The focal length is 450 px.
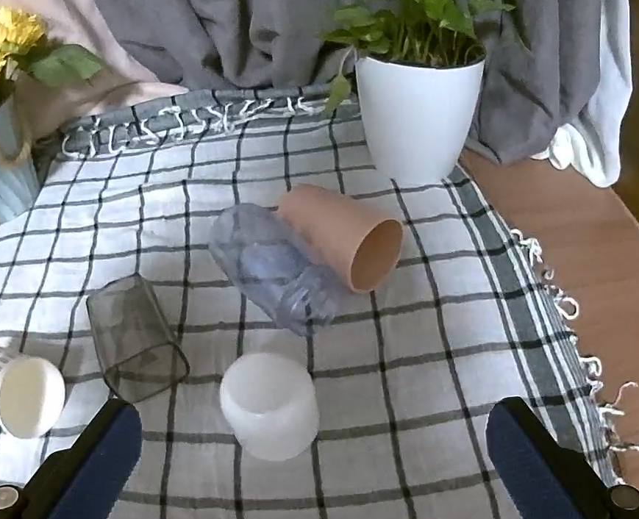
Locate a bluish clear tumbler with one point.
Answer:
(274, 265)

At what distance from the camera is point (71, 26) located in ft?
1.597

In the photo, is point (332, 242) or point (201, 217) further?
point (201, 217)

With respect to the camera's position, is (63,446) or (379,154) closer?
(63,446)

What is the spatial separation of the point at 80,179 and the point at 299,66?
13.43 inches

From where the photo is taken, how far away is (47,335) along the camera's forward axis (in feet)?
1.281

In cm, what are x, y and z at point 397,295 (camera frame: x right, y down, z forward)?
(7.0, 3.3, 40.3)

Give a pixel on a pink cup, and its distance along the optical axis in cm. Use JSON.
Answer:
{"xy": [344, 235], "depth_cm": 36.9}

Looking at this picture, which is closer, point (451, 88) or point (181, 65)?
point (451, 88)

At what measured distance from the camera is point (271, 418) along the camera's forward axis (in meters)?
0.269

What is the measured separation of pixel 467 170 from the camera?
0.526 m

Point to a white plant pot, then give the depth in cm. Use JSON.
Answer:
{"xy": [418, 120], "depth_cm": 44.0}

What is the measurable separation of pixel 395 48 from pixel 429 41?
0.045 m

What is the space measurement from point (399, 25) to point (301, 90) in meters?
0.222

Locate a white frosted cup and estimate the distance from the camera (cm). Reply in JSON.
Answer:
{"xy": [268, 416], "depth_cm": 26.8}

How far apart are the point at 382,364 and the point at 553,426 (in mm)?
148

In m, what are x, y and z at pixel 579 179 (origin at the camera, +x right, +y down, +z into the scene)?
(0.340, -0.108, 0.518)

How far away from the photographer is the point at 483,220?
17.98 inches

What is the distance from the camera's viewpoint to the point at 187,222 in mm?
488

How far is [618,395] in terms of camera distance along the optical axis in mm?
317

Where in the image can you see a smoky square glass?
[135,337]

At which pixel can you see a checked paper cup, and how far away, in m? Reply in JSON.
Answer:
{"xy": [20, 384], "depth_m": 0.293}

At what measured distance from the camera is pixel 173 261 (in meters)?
0.448
